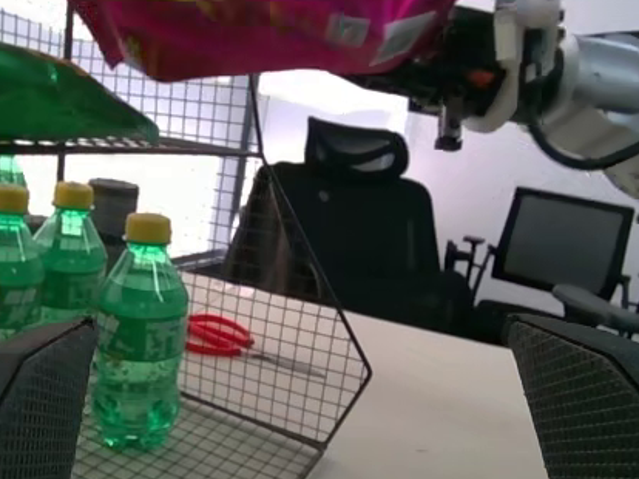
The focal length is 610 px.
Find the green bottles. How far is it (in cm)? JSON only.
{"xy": [128, 342], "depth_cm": 37.8}
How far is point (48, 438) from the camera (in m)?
0.080
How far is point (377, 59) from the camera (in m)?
0.276
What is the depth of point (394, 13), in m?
0.260
